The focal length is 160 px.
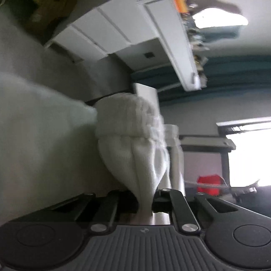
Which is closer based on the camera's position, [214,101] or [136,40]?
[136,40]

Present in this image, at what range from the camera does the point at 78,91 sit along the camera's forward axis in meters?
1.073

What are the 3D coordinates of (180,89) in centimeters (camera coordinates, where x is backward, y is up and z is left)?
(-167.0, 52.2, -49.8)

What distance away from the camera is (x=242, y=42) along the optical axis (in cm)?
116.7

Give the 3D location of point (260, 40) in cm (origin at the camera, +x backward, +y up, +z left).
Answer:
(-102.5, 108.1, -131.6)

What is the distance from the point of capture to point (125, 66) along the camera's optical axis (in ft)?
5.785

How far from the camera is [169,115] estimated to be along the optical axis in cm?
178.1

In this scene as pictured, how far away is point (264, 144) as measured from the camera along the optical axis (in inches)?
50.20

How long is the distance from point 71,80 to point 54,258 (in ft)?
3.817

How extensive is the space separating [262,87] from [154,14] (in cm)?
146.8

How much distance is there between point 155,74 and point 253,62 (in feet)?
4.038

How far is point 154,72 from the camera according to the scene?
1.776 m

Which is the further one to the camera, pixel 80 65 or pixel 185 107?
pixel 185 107

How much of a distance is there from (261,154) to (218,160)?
1.752 ft

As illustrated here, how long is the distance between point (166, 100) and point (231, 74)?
0.842m

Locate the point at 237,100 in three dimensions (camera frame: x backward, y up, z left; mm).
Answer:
(-1435, 415, -1129)

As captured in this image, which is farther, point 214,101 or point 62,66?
point 214,101

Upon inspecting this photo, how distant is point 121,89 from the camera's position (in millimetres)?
1641

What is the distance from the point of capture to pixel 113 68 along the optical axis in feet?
5.077

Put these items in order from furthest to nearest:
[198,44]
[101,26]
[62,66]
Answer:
[198,44] → [62,66] → [101,26]

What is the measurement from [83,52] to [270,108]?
1.900 meters

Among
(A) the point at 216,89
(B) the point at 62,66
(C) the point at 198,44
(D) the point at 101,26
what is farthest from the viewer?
(A) the point at 216,89

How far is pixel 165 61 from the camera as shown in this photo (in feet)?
5.556
